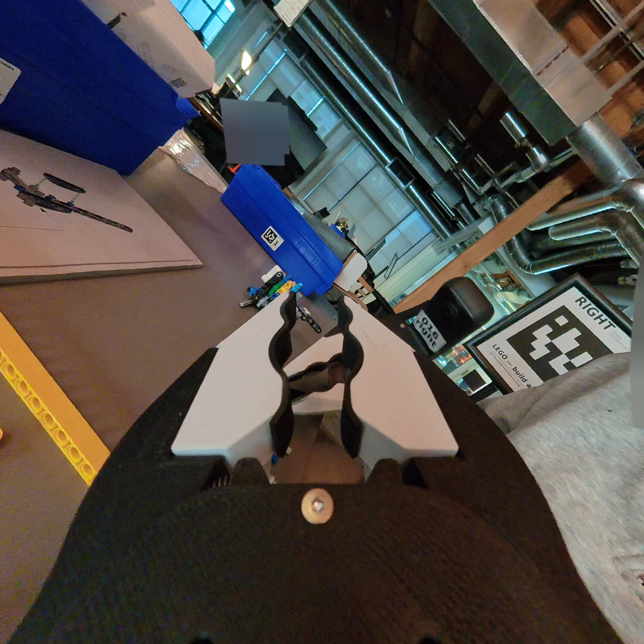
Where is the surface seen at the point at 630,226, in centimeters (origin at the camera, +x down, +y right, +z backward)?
(-71.1, 228.7, -200.6)

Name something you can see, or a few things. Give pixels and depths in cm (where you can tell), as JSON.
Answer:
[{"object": "instruction booklet", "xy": [87, 240], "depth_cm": 17.8}, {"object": "tall glazed windows", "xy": [366, 195]}]

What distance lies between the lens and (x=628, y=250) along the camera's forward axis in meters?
2.09

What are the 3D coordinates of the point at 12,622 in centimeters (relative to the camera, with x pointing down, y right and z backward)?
(8.0, -8.2, -7.2)

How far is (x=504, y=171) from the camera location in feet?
10.53

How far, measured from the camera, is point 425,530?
0.05 m

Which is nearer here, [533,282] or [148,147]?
[148,147]

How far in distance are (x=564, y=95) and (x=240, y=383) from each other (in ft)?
9.92

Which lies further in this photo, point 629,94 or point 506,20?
point 629,94

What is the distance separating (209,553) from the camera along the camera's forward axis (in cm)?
4.4

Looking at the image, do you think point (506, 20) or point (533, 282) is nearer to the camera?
point (506, 20)

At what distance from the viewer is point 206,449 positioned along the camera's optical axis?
0.06 m

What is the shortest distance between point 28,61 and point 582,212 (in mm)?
3170

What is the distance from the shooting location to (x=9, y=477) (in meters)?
0.09

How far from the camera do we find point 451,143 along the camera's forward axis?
3.86 m

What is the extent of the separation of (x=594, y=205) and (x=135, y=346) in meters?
3.08

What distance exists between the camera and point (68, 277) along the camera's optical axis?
0.501 feet

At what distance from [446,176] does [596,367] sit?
4.97 m
